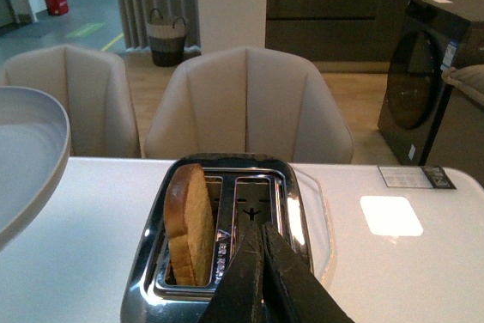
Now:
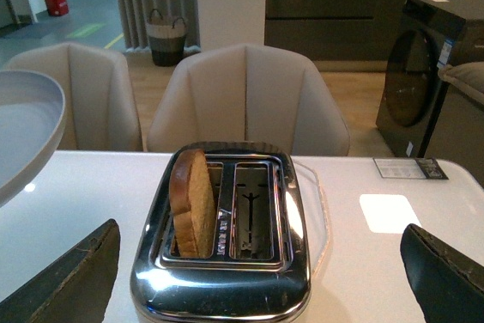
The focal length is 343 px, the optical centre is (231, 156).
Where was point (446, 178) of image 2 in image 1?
[454, 187]
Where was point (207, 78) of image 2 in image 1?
[206, 82]
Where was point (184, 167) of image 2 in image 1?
[181, 186]
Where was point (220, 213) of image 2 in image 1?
[218, 234]
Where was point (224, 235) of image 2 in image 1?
[223, 260]
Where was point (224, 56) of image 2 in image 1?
[224, 59]
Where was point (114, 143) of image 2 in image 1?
[111, 148]
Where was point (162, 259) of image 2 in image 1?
[156, 287]
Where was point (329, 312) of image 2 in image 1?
out of view
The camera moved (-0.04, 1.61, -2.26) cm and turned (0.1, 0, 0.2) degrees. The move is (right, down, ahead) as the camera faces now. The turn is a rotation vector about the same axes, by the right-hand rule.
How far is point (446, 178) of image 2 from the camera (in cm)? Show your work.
In image 1: (454, 187)
Lens distortion: small
With the camera's turn undone = (454, 187) rotated by (-0.1, 0, -0.2) degrees = (454, 187)
Disparity in y = 187 - 178 = 9 px, too small to triangulate
Depth by eye ≈ 68.8 cm
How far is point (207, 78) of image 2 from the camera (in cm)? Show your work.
In image 1: (206, 82)
Lens distortion: small
With the camera's turn undone = (206, 82) rotated by (-0.1, 0, -0.2) degrees = (206, 83)
Disparity in y = 83 - 78 = 5 px, too small to triangulate
Depth by eye ≈ 88.3 cm
